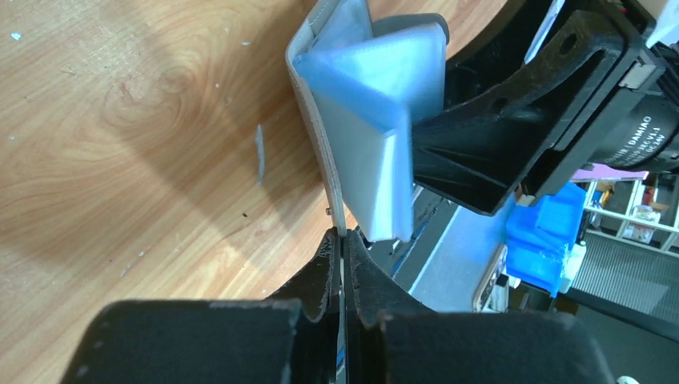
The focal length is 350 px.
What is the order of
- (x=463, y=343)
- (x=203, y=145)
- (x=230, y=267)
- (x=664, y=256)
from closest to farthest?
(x=463, y=343), (x=203, y=145), (x=230, y=267), (x=664, y=256)

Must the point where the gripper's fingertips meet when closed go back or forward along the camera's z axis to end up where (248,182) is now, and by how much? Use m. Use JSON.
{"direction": "forward", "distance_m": 0.036}

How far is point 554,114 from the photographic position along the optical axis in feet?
0.453

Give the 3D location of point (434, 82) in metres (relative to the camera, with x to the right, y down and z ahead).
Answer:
(0.043, -0.055, 0.168)

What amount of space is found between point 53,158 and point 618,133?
8.92 inches

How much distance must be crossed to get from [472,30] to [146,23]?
31.4cm

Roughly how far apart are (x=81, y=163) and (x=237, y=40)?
0.083 meters

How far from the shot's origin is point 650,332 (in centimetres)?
374.4

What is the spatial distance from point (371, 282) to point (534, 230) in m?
0.681

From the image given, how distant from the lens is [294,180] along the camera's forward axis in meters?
0.211

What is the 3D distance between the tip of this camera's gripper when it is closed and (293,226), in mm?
79

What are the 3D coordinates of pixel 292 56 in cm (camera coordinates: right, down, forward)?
(-2.5, -6.5, 16.1)

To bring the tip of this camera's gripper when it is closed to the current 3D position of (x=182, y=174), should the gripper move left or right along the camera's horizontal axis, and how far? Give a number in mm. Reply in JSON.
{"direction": "left", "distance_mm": 72}

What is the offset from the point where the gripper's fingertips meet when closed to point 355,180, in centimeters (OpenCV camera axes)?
(0.5, -2.3, -1.2)

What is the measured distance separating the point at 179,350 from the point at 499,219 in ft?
2.266

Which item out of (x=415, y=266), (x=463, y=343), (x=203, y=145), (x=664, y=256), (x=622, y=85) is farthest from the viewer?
(x=664, y=256)

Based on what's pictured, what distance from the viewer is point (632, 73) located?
0.121 metres

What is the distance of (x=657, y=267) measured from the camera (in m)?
3.786

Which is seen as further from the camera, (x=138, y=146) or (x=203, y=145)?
(x=203, y=145)

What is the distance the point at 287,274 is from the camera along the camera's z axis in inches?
9.03

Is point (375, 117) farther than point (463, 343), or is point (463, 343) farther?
point (375, 117)

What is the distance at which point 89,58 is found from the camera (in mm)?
118

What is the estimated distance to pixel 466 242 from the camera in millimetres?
523

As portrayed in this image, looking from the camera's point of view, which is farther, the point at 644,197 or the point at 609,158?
the point at 644,197

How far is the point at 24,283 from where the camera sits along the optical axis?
121mm

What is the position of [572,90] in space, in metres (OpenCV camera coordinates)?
(0.085, -0.040, 0.129)

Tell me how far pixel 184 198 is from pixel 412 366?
6.00 inches
